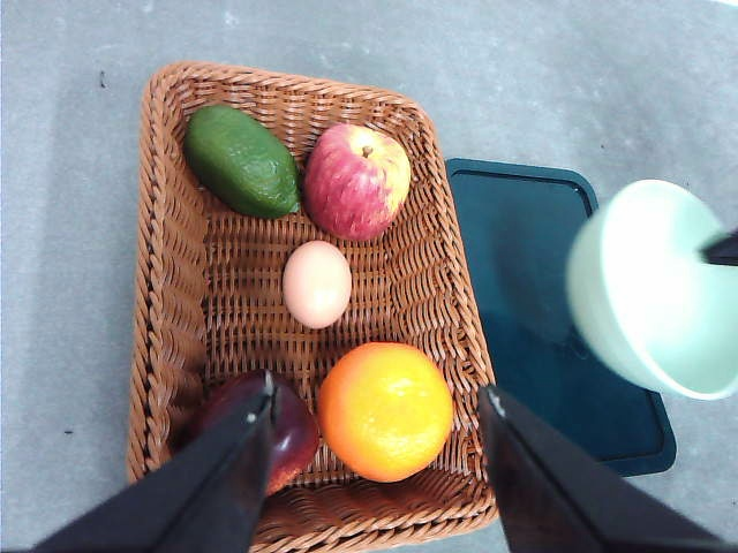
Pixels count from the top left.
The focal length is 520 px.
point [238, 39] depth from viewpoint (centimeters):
44.7
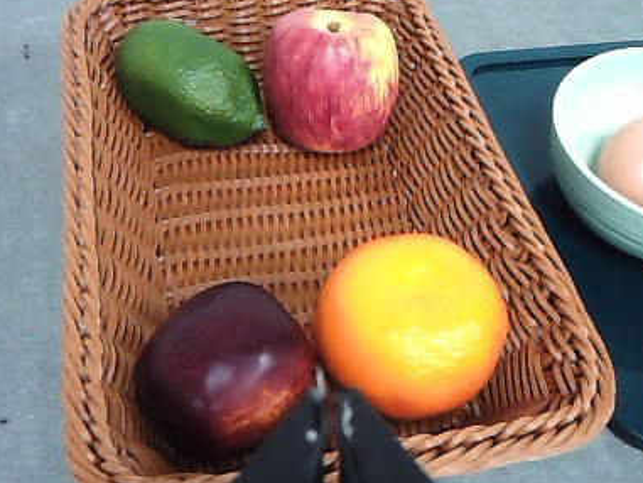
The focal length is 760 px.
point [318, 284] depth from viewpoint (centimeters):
37.1
